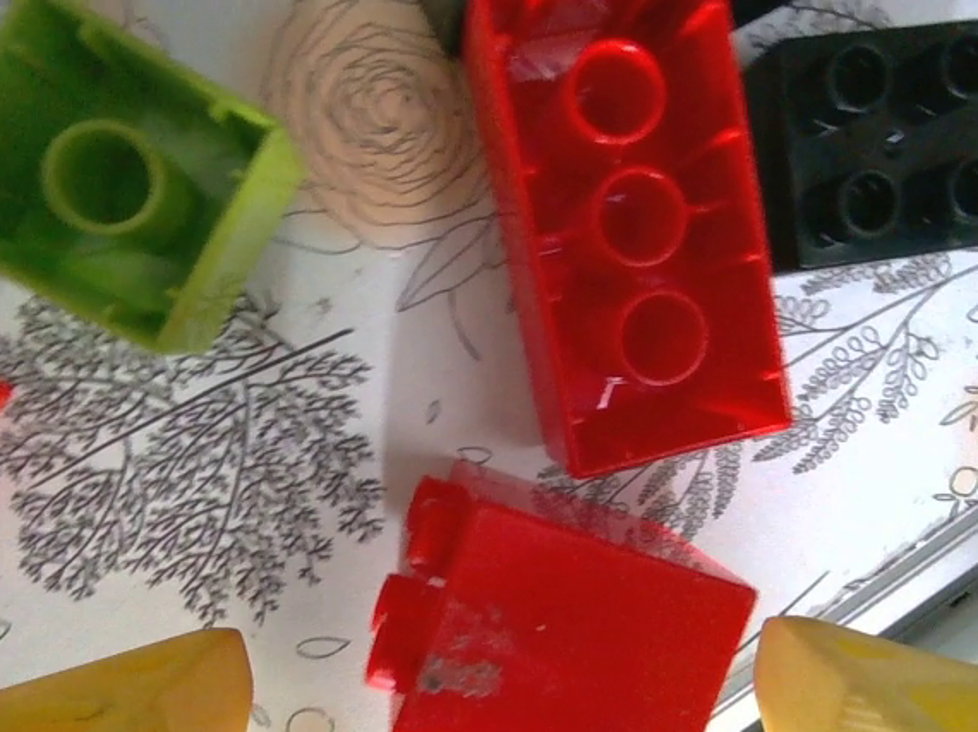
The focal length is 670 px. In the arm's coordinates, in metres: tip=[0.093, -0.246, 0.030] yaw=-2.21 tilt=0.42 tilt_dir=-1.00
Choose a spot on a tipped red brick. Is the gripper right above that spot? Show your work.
Tipped red brick: at (561, 659)
Spot straight below the gripper: (502, 656)
Offset right in the picture ≈ 0.006 m
Offset up in the picture ≈ 0.004 m
Picture right, in the arm's axes = (cos(yaw), sin(yaw)) = (cos(-2.21), sin(-2.21)) = (-0.597, -0.803)
Picture up, in the arm's axes = (-sin(yaw), cos(yaw)) = (0.803, -0.597)
Move = offset right · picture right + offset up · picture up = 0.006 · (-0.597, -0.803) + 0.004 · (0.803, -0.597) = (0.000, -0.007) m
Goal = tip + move = (0.093, -0.246) + (0.000, -0.007) = (0.093, -0.253) m
Length of the move = √(0.000² + (-0.007)²) = 0.007 m
Lined up (within 0.02 m)? 0.007 < 0.02, so yes
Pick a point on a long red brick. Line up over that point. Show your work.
Long red brick: at (630, 225)
Spot straight below the gripper: (502, 656)
Offset right in the picture ≈ 0.019 m
Offset up in the picture ≈ 0.060 m
Picture right, in the arm's axes = (cos(yaw), sin(yaw)) = (cos(-2.21), sin(-2.21)) = (-0.597, -0.803)
Picture up, in the arm's axes = (-sin(yaw), cos(yaw)) = (0.803, -0.597)
Move = offset right · picture right + offset up · picture up = 0.019 · (-0.597, -0.803) + 0.060 · (0.803, -0.597) = (0.037, -0.051) m
Goal = tip + move = (0.093, -0.246) + (0.037, -0.051) = (0.130, -0.297) m
Length of the move = √(0.037² + (-0.051)²) = 0.063 m
Lined up already (within 0.02 m)? 0.063 ≥ 0.02, so no
